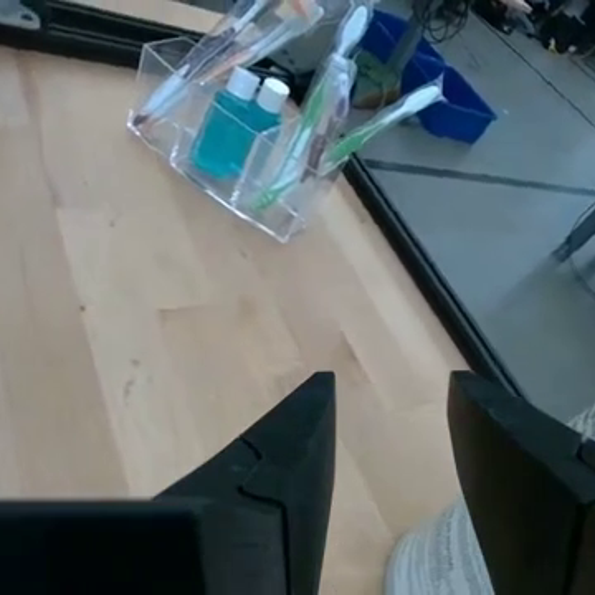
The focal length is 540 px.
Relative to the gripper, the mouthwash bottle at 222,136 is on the left.
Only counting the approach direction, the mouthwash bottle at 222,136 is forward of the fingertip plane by 373 mm.
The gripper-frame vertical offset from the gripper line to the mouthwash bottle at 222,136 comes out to 27 mm up.
